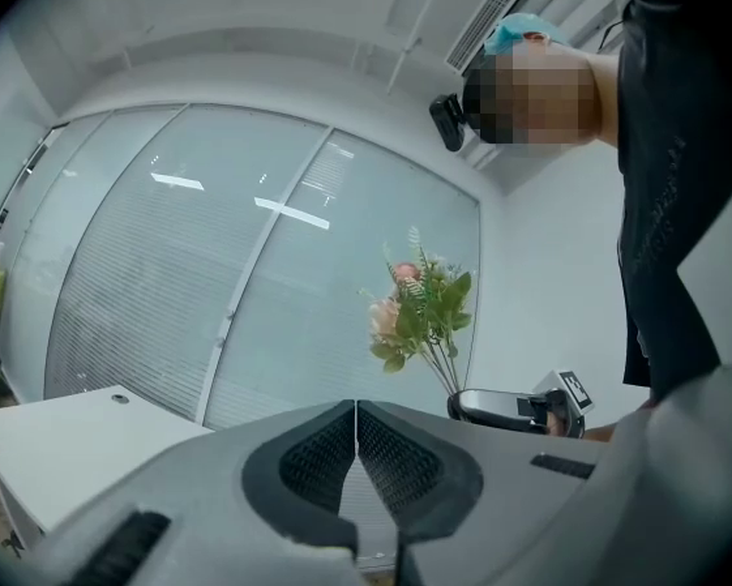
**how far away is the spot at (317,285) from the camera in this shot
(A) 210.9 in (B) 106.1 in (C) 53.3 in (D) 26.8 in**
(D)

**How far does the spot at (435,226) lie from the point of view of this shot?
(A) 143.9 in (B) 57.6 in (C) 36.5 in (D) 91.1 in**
(C)

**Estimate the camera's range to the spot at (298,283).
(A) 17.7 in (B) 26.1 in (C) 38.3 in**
(B)

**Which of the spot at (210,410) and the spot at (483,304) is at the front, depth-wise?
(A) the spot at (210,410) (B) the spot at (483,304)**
(A)

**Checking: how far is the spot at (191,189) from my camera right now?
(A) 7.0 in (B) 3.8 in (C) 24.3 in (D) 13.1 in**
(C)

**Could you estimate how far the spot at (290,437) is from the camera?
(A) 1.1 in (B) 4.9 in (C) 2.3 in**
(C)

